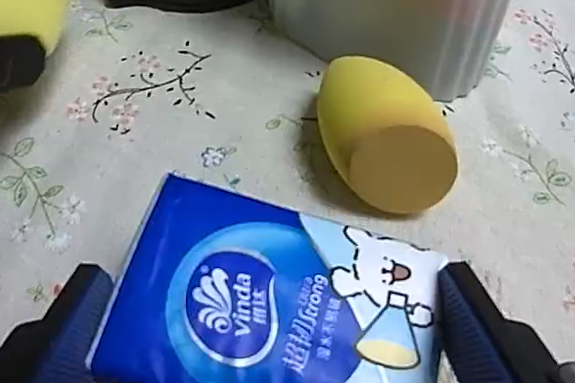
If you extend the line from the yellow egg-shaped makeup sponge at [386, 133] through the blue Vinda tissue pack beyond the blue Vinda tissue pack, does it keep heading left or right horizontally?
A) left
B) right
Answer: A
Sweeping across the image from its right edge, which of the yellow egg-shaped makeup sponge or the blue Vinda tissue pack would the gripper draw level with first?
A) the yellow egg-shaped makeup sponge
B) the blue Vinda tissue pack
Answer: A
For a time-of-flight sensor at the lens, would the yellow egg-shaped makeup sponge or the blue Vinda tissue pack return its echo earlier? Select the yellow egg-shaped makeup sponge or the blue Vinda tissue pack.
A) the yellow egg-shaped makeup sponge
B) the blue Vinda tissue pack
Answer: B
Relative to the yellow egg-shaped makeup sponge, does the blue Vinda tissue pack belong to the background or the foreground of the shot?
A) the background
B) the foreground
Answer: B
